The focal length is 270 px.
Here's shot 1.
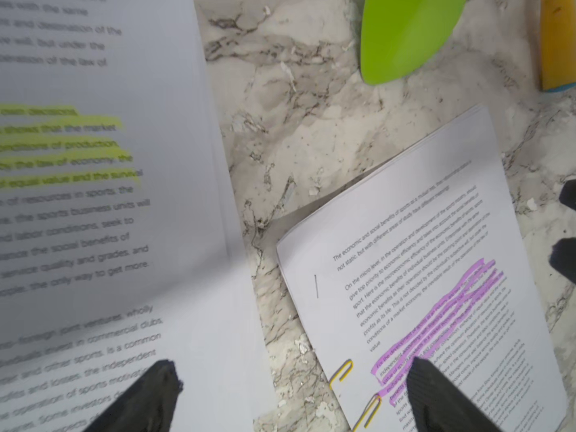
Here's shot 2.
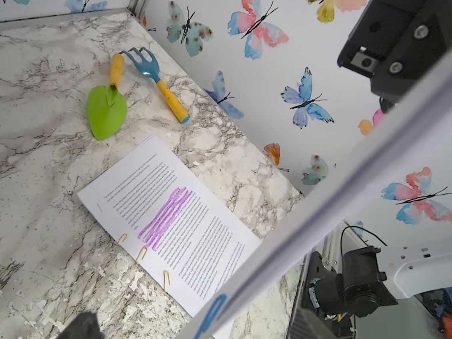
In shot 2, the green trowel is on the left.
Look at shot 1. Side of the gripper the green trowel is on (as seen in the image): right
